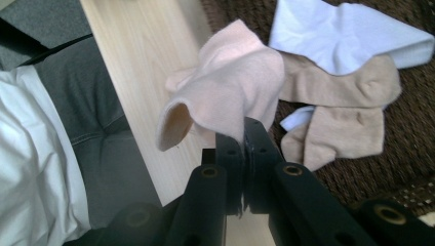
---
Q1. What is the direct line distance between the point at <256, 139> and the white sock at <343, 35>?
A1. about 251 mm

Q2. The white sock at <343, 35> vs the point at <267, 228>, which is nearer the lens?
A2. the white sock at <343, 35>

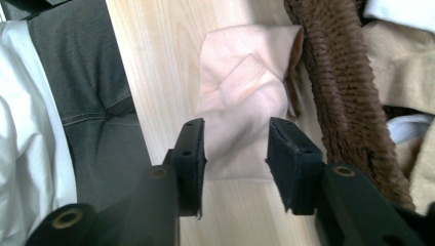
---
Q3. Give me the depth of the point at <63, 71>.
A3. about 321 mm

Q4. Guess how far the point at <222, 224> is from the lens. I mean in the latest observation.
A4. about 227 mm

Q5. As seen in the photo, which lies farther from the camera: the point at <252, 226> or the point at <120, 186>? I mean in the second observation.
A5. the point at <120, 186>

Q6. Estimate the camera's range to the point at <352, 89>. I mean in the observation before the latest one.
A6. about 260 mm

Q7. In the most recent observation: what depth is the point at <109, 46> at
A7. about 326 mm

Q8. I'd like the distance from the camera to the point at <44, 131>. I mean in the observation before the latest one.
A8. about 387 mm

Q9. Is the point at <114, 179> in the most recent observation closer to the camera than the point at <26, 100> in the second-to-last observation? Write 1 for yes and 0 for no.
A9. 1

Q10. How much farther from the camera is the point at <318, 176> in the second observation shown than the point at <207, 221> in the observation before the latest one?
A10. 22 mm

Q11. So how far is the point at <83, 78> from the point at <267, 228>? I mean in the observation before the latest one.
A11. about 409 mm

